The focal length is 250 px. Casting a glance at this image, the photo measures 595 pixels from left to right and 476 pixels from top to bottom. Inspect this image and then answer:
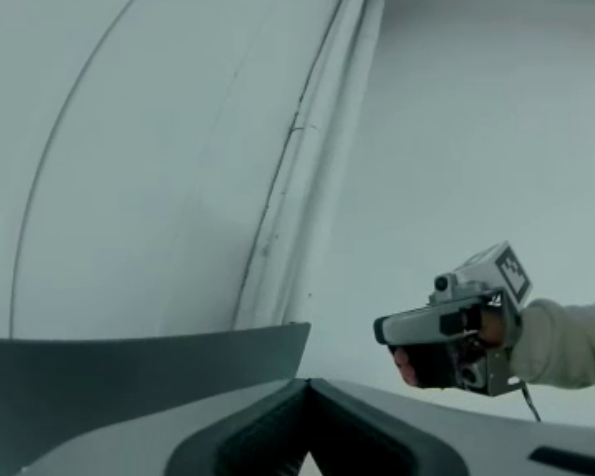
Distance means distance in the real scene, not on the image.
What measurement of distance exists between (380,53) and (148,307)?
157.0cm

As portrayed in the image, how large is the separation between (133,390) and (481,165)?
128.9 cm

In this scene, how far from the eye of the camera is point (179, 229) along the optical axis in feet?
1.599

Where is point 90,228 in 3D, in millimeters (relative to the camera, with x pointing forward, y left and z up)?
(339, 331, 22)

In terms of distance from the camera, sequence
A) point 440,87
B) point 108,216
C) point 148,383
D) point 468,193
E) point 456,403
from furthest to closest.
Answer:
point 440,87
point 468,193
point 456,403
point 108,216
point 148,383

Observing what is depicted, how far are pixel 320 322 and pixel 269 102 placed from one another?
79.7 cm

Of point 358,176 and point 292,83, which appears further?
point 358,176

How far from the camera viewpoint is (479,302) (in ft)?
0.663

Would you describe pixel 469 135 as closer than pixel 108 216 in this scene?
No

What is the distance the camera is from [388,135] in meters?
1.061

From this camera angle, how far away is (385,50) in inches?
46.93

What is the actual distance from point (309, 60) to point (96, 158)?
2.336 ft

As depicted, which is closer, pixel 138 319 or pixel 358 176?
pixel 138 319

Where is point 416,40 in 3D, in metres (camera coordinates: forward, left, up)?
(1.142, -0.651, 1.126)

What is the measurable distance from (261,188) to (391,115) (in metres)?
0.803

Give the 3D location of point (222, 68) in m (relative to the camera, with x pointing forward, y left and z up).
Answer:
(0.495, 0.164, 0.375)

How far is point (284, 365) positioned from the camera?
2.206 feet

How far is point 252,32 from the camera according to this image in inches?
21.07

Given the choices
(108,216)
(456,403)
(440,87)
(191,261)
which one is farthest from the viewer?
(440,87)

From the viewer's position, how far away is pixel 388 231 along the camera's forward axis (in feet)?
3.156

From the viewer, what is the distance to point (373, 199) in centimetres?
101.4

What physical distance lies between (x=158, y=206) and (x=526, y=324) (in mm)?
575

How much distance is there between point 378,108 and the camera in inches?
43.76
